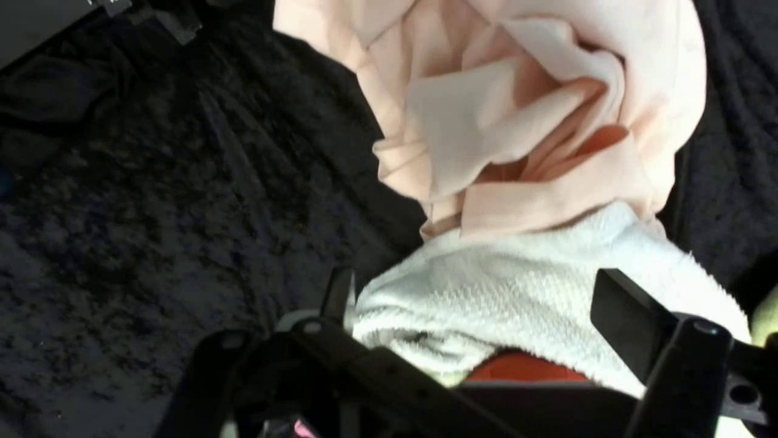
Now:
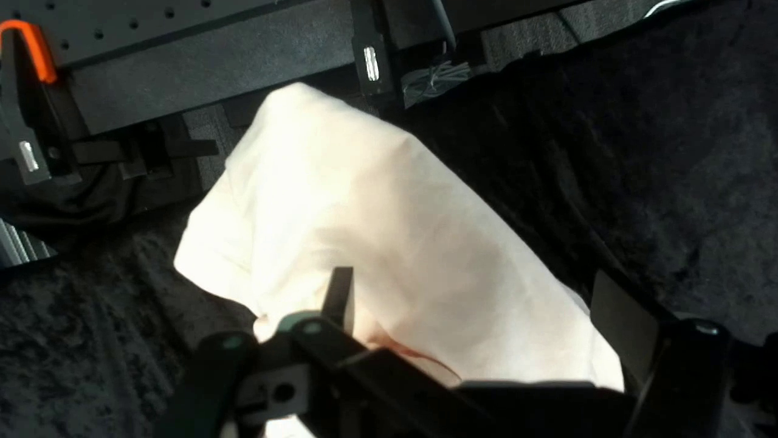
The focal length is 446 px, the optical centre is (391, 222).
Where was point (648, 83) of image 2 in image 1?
out of view
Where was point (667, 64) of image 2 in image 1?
out of view
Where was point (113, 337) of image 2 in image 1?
[228, 129]
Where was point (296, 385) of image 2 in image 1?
on the gripper
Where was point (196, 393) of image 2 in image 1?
on the gripper
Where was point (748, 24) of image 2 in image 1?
out of view
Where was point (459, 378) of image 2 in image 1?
[572, 21]
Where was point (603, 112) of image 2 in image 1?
out of view
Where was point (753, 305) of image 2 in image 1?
out of view
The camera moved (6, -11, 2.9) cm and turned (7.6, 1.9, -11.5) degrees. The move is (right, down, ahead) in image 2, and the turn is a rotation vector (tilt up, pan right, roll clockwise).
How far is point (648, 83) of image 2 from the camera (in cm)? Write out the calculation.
In image 1: out of view, so can't triangulate
Depth by eye: about 20.6 cm
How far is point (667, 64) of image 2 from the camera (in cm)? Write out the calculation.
In image 1: out of view, so can't triangulate
Depth by eye: about 20.3 cm
